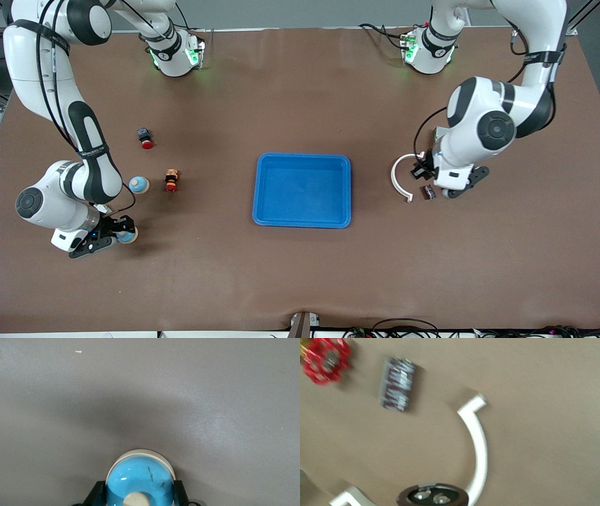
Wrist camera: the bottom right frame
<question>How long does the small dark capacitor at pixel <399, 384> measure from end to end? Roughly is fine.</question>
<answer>49 mm</answer>
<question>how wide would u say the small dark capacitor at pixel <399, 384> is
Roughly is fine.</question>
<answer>29 mm</answer>
